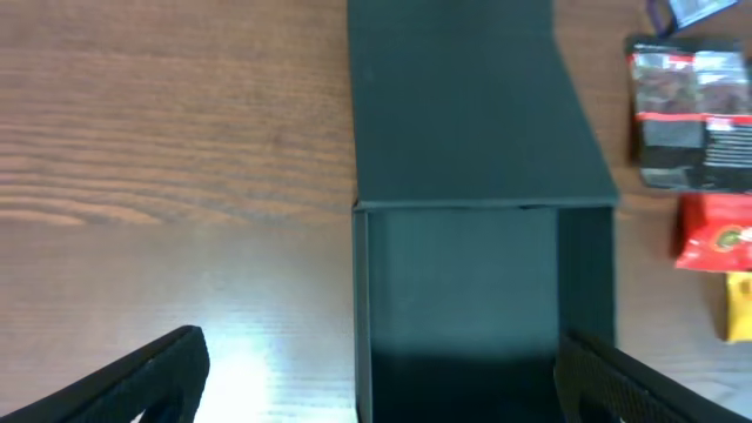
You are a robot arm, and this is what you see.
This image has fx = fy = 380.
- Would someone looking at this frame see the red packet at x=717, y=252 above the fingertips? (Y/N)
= Y.
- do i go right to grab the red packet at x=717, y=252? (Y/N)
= Y.
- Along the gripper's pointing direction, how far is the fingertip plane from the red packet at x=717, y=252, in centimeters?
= 23.3
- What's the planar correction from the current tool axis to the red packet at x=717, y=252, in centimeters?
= right: 32.0; down: 11.9
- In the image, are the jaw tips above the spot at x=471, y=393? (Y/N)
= Y.
